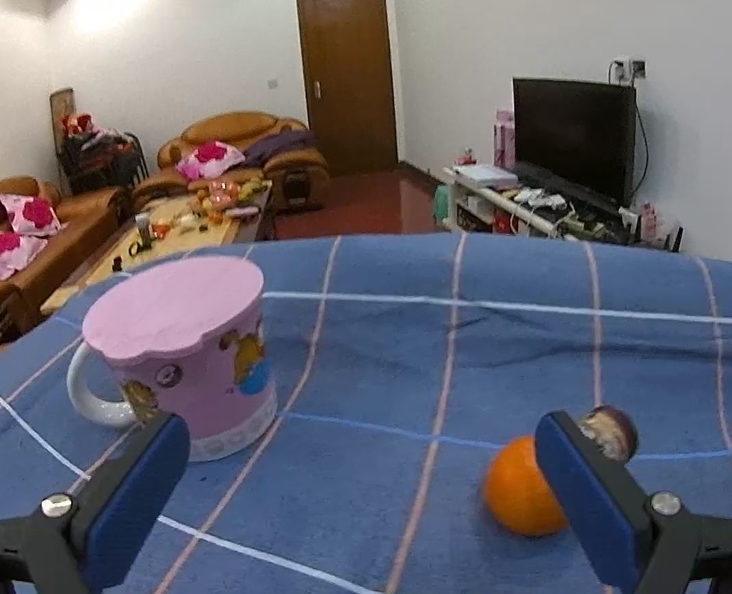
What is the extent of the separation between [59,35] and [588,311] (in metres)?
4.935

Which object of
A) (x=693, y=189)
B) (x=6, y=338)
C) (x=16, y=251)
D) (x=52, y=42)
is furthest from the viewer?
(x=52, y=42)

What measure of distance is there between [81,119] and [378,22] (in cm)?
305.6

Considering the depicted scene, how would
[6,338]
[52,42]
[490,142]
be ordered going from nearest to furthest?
1. [6,338]
2. [490,142]
3. [52,42]

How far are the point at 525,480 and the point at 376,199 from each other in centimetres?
342.0

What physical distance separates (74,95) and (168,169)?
1.576 metres

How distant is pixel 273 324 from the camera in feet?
0.960

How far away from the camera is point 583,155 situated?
1430mm

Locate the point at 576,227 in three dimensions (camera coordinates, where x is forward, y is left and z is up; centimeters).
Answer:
(131.6, -73.2, 24.0)

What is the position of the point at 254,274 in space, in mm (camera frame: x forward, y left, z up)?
(216, 59, 12)

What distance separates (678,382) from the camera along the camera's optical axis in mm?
198

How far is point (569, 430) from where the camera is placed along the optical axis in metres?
0.094

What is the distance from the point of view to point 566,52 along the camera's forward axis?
1.523 m

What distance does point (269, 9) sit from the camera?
3.288 meters

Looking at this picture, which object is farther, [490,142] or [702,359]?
[490,142]

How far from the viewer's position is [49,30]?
8.900ft

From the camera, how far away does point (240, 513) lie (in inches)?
6.77

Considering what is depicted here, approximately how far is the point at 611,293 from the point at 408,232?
2.530 meters

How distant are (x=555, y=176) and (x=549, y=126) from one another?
22.1cm

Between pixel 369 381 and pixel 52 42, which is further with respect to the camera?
pixel 52 42

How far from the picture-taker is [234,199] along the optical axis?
1837 millimetres

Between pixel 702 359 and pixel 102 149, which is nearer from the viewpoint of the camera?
pixel 702 359

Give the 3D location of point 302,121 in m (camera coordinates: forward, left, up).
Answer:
(3.845, 0.619, 1.730)
